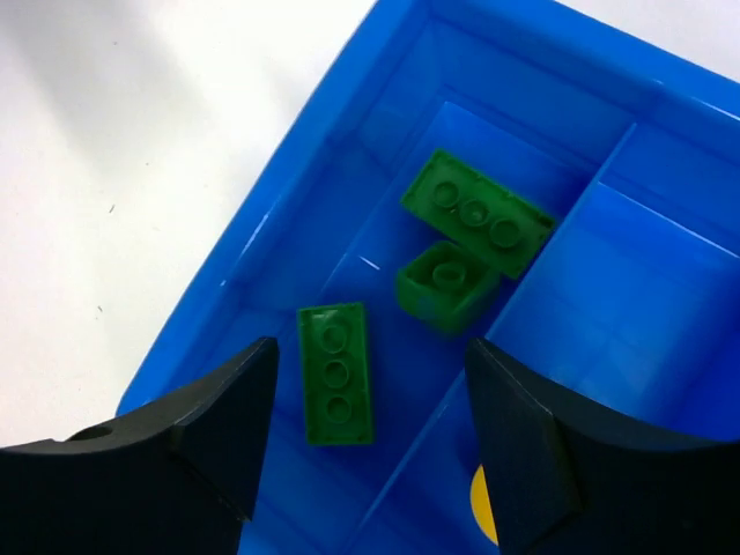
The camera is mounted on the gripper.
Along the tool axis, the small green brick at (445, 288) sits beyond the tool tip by 0.038 metres.
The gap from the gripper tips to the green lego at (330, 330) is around 0.066 metres.
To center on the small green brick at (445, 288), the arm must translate right.
